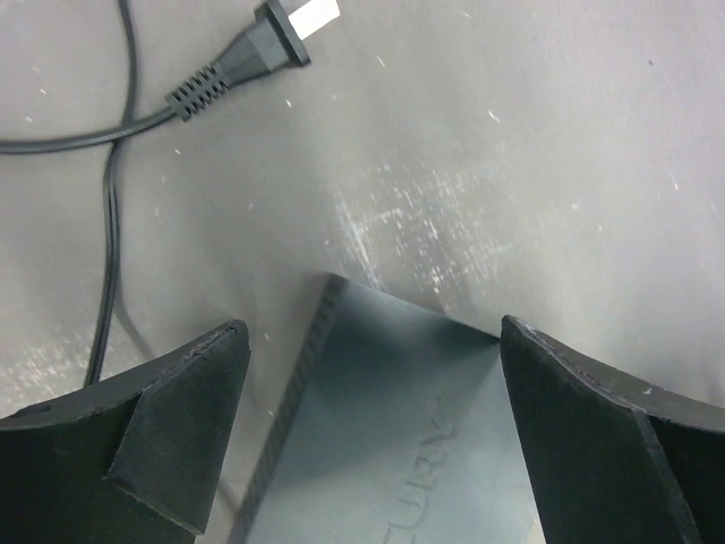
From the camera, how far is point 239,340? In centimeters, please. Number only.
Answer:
14.2
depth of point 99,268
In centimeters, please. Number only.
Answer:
13.8
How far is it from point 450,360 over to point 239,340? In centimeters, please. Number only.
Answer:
6.9
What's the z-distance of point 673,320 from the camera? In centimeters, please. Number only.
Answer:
20.5
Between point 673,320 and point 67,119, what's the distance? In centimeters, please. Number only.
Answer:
25.4
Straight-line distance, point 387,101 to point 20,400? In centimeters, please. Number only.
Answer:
15.4
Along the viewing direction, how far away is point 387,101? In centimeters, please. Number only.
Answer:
15.8
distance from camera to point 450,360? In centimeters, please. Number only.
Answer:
14.6
